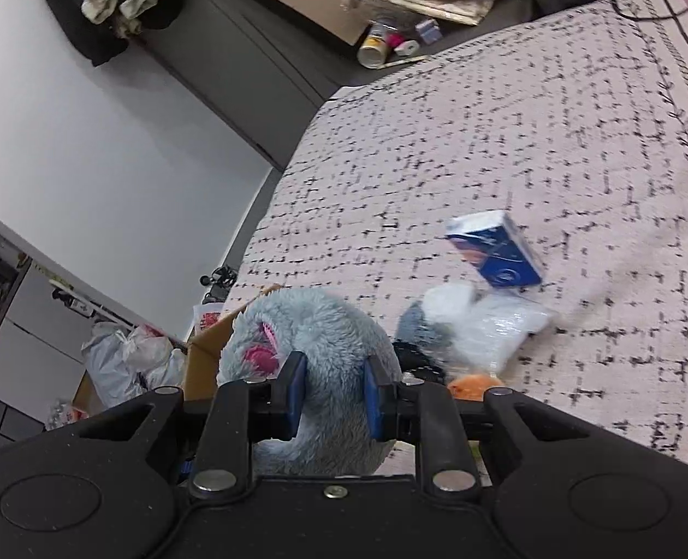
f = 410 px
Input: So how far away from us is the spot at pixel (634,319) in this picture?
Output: ~22.9 cm
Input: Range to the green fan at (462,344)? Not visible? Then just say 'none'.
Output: none
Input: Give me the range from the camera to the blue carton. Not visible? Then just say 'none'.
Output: ~28.4 cm
